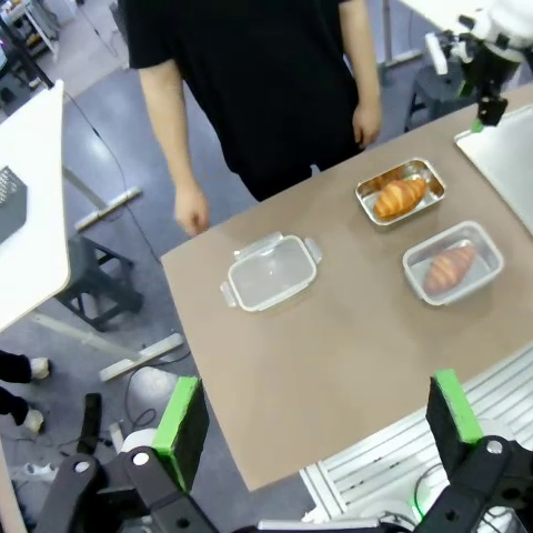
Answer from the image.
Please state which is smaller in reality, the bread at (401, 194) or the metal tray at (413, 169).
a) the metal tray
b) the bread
b

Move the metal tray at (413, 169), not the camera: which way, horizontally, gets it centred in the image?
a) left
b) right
a

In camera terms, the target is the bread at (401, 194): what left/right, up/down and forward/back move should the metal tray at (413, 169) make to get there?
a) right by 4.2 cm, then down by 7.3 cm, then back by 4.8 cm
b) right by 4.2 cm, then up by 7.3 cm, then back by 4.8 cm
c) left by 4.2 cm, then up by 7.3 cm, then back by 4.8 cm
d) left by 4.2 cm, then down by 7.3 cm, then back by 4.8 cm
d

